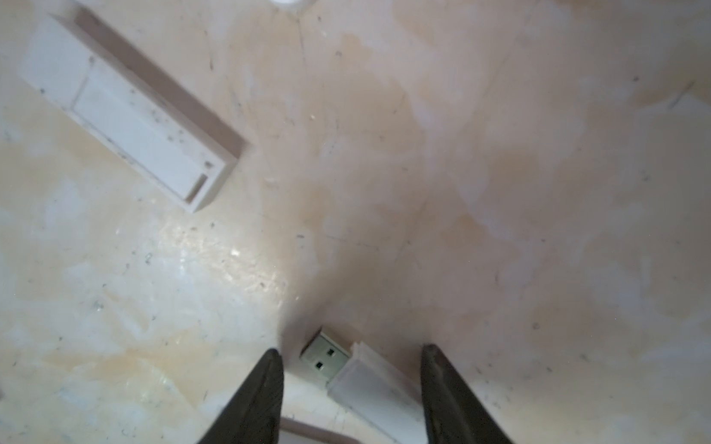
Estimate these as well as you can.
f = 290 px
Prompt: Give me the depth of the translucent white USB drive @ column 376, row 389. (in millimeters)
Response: 100 millimeters.

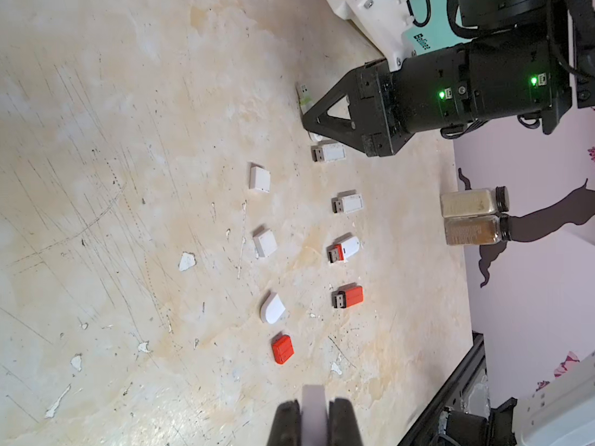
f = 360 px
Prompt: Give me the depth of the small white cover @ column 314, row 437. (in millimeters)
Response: 81 millimeters.

